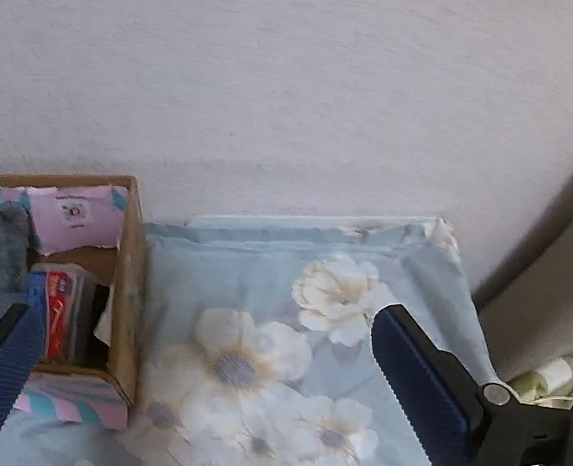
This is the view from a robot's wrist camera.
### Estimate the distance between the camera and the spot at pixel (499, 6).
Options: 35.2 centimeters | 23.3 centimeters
23.3 centimeters

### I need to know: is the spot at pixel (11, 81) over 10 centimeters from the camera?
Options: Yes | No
Yes

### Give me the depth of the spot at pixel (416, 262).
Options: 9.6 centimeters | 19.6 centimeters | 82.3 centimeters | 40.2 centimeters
40.2 centimeters

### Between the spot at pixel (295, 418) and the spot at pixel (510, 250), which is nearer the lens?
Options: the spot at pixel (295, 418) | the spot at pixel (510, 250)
the spot at pixel (295, 418)

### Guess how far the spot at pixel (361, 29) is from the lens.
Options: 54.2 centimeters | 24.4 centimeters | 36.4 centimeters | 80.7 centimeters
24.4 centimeters

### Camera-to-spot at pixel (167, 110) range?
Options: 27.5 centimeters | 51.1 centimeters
27.5 centimeters

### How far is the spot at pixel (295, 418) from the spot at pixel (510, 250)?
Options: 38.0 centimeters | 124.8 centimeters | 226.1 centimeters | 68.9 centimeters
38.0 centimeters

